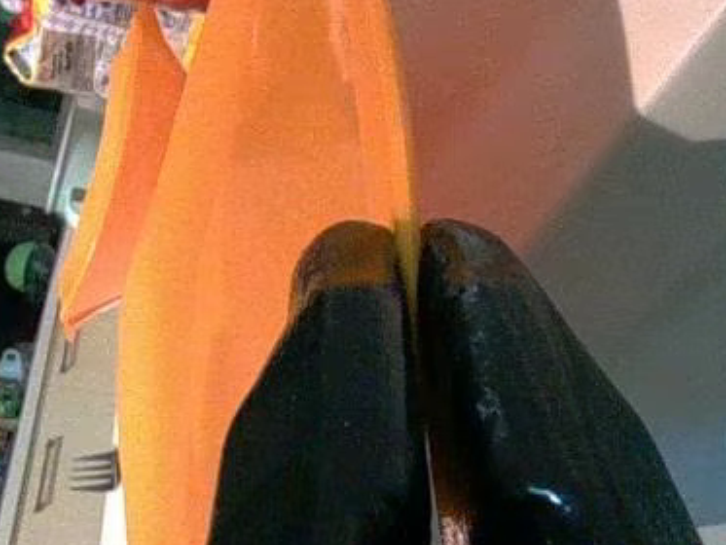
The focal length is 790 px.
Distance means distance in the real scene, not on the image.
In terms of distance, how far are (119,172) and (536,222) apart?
253 millimetres

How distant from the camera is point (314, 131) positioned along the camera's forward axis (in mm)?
159

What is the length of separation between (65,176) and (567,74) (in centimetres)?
47.8

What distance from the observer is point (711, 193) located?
13.2 cm

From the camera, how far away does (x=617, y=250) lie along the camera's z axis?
139 mm

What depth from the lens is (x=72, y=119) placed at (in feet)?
1.804

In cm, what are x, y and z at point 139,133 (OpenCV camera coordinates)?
(-10.2, -6.3, 34.9)

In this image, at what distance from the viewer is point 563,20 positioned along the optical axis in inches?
5.32

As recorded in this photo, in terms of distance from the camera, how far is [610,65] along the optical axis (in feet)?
0.403

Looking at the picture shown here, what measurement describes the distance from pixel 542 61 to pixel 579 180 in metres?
0.026

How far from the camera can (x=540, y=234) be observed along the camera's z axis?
13.7 centimetres

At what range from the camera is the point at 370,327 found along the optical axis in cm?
7.2

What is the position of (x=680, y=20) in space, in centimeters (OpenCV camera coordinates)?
(4.5, -3.6, 10.9)

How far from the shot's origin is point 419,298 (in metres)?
0.087

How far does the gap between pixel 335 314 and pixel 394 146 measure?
0.038 meters

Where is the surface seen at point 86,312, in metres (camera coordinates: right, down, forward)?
(-0.136, 0.019, 0.386)
